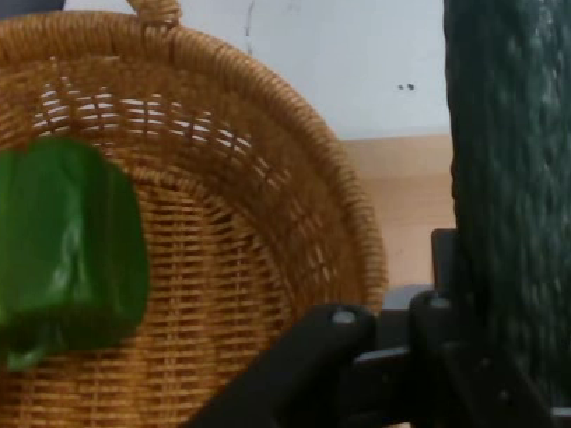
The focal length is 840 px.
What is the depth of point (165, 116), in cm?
36.6
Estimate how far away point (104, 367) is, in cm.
34.7
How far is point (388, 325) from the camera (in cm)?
14.0
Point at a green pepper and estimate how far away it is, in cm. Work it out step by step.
Location: (39, 259)
Opposite edges: (41, 139), (41, 361)
Size in the image = 361 - 139 = 222 px
True size ≈ 8.3 cm
Depth = focal length · true size / size in the image = 840 · 8.3 / 222 = 31.4 cm
